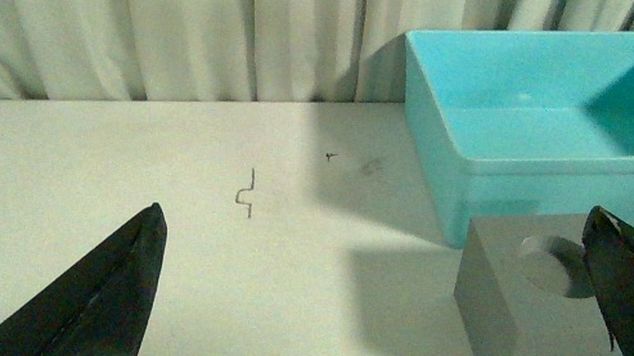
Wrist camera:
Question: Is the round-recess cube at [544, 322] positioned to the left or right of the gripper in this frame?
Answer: Right

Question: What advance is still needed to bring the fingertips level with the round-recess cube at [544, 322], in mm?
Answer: 107 millimetres

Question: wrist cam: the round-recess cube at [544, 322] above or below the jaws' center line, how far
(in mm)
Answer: 178 millimetres down

